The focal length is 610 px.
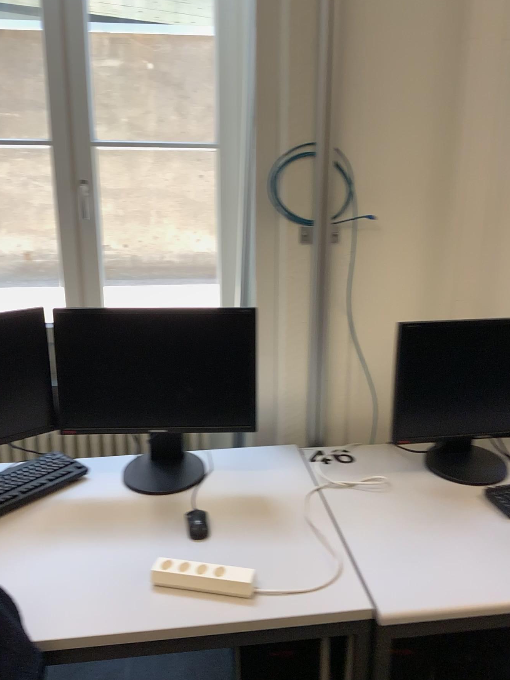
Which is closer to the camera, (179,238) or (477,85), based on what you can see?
(477,85)

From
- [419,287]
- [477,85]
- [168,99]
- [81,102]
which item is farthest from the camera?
[168,99]

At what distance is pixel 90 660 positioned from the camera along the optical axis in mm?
1266

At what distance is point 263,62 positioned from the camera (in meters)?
1.83

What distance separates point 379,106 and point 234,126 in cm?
63

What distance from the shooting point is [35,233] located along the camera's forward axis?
4198 millimetres

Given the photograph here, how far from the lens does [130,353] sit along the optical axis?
1712 mm

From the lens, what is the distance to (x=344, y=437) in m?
2.16

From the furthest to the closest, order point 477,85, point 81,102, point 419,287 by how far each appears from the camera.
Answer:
point 81,102
point 419,287
point 477,85

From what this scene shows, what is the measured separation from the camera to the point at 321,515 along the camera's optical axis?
1.63 m

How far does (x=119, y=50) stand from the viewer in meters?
3.93

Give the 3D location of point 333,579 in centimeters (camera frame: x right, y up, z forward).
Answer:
(17, -53, 138)

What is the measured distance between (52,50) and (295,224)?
1127 millimetres

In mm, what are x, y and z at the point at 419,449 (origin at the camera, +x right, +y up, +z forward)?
(537, -356, 2007)

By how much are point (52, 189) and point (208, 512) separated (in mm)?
1393

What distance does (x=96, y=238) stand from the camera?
242 centimetres

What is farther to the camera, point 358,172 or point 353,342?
point 353,342

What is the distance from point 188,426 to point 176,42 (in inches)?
124

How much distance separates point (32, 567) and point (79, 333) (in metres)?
0.60

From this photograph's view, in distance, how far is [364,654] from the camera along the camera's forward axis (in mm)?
1334

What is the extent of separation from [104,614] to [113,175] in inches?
136

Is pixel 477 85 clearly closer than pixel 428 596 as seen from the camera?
No

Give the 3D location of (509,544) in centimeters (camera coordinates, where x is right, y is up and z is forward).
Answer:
(62, -50, 151)
